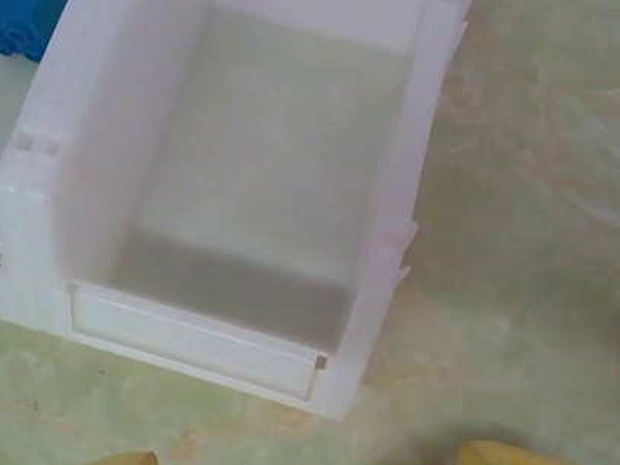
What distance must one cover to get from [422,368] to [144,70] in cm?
16.3

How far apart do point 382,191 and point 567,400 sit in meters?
0.128

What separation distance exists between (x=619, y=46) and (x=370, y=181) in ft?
0.460

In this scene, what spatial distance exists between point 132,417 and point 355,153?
14.9cm

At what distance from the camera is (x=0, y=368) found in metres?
0.246

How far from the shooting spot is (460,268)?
0.842 feet

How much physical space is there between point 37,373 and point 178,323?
8.5 centimetres

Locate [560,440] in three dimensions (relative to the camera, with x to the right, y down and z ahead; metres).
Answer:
(0.101, 0.084, 0.237)

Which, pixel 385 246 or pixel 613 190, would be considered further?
pixel 613 190

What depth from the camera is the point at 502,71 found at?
0.927 feet

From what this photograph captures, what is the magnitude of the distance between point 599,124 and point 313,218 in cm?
14.0

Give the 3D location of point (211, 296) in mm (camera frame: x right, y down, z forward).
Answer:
(-42, 27, 251)

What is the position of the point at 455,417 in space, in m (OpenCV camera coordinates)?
(0.059, 0.075, 0.240)

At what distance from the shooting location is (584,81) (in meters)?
0.281

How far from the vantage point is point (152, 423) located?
0.239 m

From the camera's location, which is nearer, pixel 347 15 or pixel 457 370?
pixel 457 370

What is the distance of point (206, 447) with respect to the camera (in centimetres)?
23.7

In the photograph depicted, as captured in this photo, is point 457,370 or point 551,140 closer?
point 457,370

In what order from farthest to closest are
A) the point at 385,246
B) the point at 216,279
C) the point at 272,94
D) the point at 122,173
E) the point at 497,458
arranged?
1. the point at 272,94
2. the point at 216,279
3. the point at 122,173
4. the point at 385,246
5. the point at 497,458

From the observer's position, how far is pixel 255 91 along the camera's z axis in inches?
10.88

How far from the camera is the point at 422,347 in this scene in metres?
0.247

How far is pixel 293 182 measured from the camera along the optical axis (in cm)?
26.5

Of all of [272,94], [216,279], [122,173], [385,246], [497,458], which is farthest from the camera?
[272,94]
